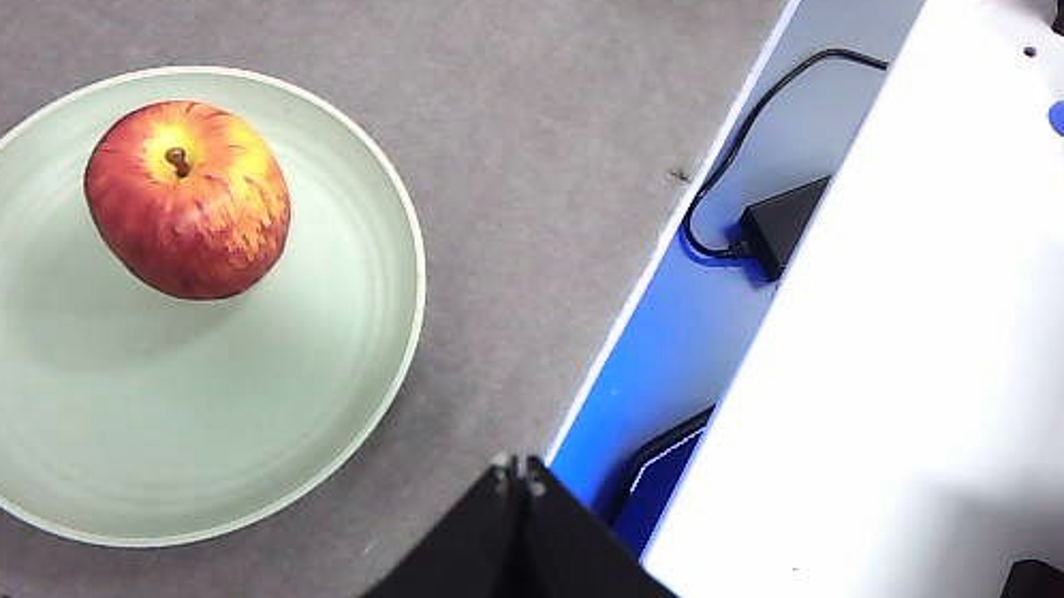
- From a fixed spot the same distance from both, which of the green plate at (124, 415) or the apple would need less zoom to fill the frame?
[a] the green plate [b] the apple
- a
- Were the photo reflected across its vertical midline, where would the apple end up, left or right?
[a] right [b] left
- a
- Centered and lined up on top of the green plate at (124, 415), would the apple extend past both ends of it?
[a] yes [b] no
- b
